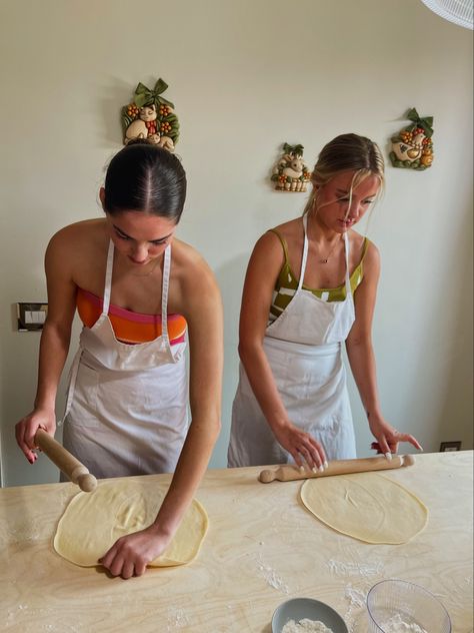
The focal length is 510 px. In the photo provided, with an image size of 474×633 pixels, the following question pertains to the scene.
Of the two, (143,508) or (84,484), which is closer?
(84,484)

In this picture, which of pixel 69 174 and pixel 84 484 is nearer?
pixel 84 484

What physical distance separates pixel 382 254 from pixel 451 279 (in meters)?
0.35

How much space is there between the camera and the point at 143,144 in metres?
0.91

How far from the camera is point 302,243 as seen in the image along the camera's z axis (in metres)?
1.38

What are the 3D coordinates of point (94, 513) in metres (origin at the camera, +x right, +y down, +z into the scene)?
(-0.28, 0.39, 1.00)

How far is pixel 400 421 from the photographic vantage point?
232 cm

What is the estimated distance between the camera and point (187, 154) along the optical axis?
1.69 meters

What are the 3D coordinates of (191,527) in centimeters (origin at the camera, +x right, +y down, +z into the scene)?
(-9, 41, 99)

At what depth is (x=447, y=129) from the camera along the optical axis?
1.95m

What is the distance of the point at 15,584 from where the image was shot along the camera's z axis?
823 millimetres

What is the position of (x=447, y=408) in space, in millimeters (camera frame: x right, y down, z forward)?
(967, 420, 2355)

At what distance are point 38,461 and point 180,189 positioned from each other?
1.39 metres

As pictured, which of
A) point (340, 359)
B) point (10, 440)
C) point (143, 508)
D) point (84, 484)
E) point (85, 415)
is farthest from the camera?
point (10, 440)

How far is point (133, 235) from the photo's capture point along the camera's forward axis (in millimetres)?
884

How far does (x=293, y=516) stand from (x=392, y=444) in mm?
423

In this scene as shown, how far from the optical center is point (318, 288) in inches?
55.4

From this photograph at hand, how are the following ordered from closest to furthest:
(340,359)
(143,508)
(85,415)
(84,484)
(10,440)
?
(84,484)
(143,508)
(85,415)
(340,359)
(10,440)

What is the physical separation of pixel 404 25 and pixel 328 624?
1835mm

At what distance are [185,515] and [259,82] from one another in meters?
1.36

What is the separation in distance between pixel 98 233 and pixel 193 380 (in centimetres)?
38

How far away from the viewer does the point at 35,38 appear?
1471 mm
